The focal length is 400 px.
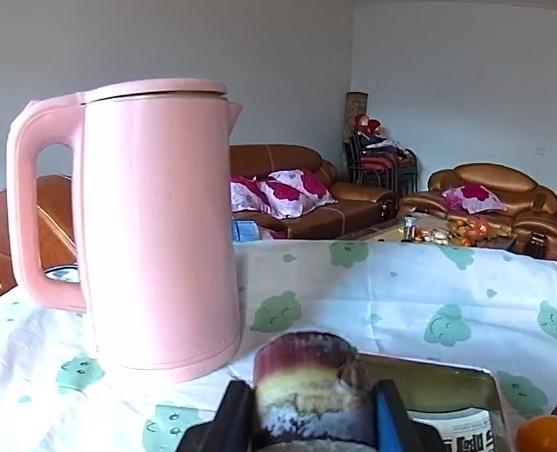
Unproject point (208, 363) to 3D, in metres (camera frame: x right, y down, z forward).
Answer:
(-0.058, 0.109, 0.305)

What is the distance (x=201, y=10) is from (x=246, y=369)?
10.418 feet

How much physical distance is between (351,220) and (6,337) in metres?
2.815

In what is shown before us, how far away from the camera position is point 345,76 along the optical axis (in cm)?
459.4

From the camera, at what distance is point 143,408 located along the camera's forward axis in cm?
25.5

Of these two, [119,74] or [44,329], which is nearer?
[44,329]

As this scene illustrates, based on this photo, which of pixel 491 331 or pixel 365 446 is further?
pixel 491 331

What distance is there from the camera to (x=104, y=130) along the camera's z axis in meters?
0.257

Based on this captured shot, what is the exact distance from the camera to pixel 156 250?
0.278 m

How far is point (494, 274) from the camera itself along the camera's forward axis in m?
0.419

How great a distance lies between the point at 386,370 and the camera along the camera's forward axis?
24.9 cm

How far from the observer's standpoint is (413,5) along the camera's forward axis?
4089 millimetres

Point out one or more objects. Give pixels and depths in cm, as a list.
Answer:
- tin tray [493, 399]: 20.6 cm

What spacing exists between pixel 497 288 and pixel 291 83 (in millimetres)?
3744

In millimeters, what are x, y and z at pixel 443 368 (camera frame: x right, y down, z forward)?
(108, 91, 233)

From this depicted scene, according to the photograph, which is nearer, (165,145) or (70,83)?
(165,145)

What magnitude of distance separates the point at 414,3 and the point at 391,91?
1184 millimetres

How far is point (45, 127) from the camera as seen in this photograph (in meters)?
0.249
